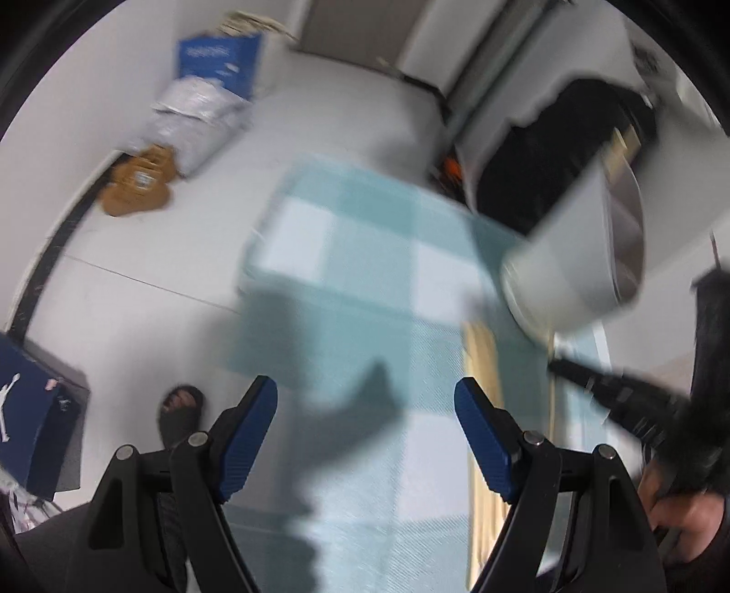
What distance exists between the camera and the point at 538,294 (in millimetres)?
201

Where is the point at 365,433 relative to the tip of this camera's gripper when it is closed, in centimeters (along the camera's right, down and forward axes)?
(0.1, 3.6, 2.1)

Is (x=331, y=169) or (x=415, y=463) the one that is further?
(x=331, y=169)

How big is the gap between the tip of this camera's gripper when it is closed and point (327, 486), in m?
0.064

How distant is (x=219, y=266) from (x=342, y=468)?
0.599 m

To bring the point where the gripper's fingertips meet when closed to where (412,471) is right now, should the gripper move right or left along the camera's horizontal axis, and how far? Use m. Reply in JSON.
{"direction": "right", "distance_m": 0.029}

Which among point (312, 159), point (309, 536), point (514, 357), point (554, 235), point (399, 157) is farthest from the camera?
point (399, 157)

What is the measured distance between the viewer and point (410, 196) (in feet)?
0.849

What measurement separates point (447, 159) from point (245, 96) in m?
0.872

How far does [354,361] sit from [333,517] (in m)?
0.094

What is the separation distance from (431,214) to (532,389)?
188 mm

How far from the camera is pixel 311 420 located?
146 mm

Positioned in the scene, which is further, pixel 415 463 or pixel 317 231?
pixel 317 231

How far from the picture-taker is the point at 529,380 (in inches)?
8.31

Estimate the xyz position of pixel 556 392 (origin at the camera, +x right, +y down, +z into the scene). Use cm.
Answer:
(18.6, 7.8, 21.8)

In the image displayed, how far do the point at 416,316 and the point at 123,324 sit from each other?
0.637 metres

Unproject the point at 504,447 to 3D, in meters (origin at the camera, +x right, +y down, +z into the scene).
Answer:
(0.041, 0.040, 0.069)

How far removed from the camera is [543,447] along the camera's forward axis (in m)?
0.065

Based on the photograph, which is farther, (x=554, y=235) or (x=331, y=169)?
(x=331, y=169)

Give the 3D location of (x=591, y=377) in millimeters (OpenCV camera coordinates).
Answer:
(156, 45, 143)

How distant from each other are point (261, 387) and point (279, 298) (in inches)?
3.07

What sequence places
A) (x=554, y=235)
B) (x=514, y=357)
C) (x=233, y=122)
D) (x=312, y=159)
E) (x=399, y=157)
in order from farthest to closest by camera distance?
(x=399, y=157)
(x=233, y=122)
(x=312, y=159)
(x=514, y=357)
(x=554, y=235)

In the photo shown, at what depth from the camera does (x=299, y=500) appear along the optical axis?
0.123m

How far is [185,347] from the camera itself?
50.3cm

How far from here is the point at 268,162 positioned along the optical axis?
0.792m

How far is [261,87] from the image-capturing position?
3.081ft

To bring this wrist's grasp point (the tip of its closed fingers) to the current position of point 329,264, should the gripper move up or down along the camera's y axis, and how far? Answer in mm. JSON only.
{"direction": "up", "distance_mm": 67}
